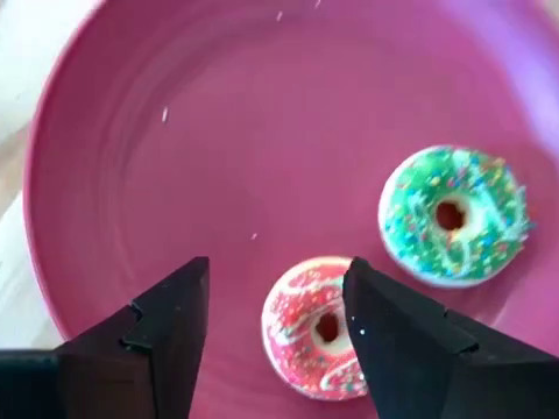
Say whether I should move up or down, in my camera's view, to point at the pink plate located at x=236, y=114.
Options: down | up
up
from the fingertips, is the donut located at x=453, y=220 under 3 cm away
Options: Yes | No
No
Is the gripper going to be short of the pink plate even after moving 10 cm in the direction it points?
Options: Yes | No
No
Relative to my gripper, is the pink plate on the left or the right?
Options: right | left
left
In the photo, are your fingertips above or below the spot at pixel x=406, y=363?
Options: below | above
above
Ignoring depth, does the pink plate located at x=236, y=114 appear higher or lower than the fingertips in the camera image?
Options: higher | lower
higher
